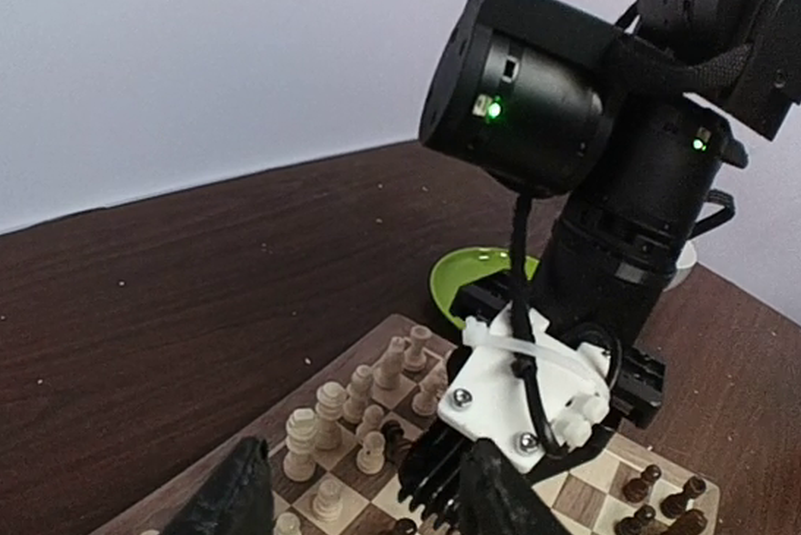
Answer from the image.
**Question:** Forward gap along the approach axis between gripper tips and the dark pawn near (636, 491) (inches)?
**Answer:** 3.2in

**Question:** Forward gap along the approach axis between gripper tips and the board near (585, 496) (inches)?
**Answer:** 3.4in

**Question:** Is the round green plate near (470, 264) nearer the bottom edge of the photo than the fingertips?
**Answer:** No

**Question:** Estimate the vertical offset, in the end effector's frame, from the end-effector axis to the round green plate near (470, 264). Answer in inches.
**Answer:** Down: 6.3in

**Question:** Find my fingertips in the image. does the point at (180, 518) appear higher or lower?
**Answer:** Lower

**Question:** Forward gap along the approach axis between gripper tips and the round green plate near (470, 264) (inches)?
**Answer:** 13.6in

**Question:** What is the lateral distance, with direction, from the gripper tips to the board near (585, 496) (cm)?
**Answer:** Right: 13.3cm

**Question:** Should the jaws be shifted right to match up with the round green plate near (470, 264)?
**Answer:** Yes

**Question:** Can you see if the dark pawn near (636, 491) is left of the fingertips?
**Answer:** No

